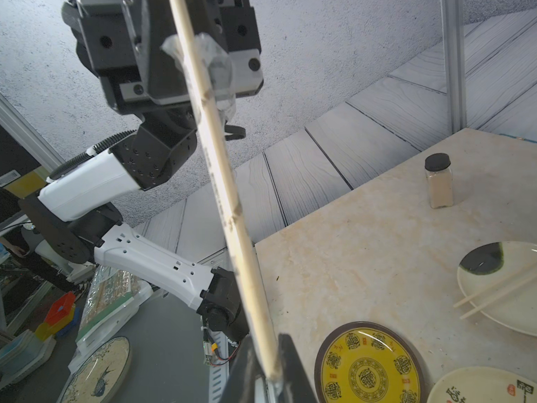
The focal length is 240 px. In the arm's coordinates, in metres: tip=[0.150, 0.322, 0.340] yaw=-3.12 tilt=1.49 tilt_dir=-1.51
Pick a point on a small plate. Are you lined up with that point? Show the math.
Small plate: pixel (477, 383)
Spot straight below the gripper: below the picture
Error right in the picture: about 0.137 m
Error up in the picture: about 0.088 m
Picture right, in the arm's axes = (cos(yaw), sin(yaw)) = (cos(-3.12), sin(-3.12)) = (-1.000, -0.022)
Picture up, in the arm's axes = (-sin(yaw), cos(yaw)) = (0.022, -1.000)
Move = error right * picture right + error up * picture up = 0.137 * (-1.000, -0.022) + 0.088 * (0.022, -1.000) = (-0.135, -0.091) m
New position = tip + move = (0.150, 0.322) + (-0.135, -0.091) = (0.015, 0.231) m
Length of the move = sqrt((-0.135)^2 + (-0.091)^2) = 0.163 m
Lined up (within 0.02 m)? 0.163 >= 0.02, so no
